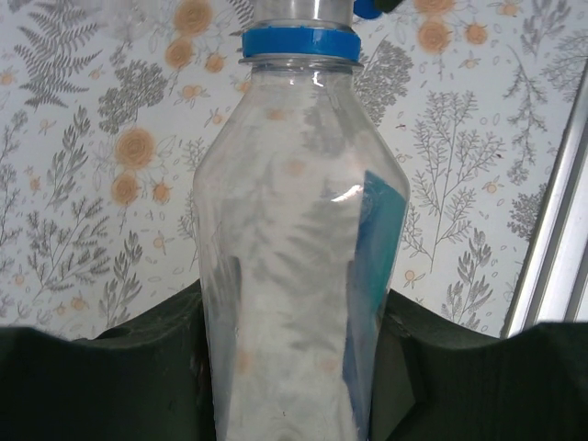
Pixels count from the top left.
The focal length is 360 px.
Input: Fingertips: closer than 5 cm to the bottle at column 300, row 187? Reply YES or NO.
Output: NO
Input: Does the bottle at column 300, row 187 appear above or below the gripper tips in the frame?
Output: above
